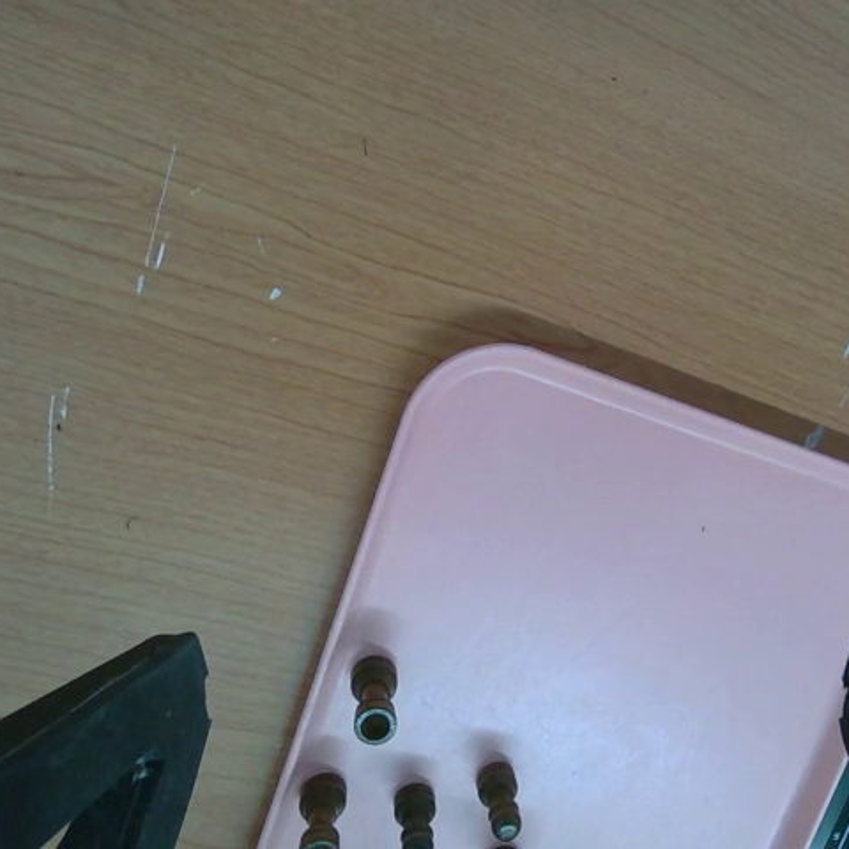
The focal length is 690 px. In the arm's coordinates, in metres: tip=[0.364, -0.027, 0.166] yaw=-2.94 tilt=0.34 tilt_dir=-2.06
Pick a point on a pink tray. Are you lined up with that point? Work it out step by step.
Pink tray: at (616, 584)
Where the gripper would land: (429, 456)
Error right in the picture ~ 0.070 m
Error up in the picture ~ -0.053 m
Picture right, in the arm's axes = (cos(yaw), sin(yaw)) = (cos(-2.94), sin(-2.94)) = (-0.980, -0.200)
Picture up, in the arm's axes = (-sin(yaw), cos(yaw)) = (0.200, -0.980)
Move = error right * picture right + error up * picture up = 0.070 * (-0.980, -0.200) + (-0.053) * (0.200, -0.980) = (-0.079, 0.038) m
Target = tip + move = (0.364, -0.027) + (-0.079, 0.038) = (0.285, 0.011) m
Distance to move = sqrt((-0.079)**2 + 0.038**2) = 0.088 m
Lined up (within 0.02 m)? 0.088 >= 0.02, so no
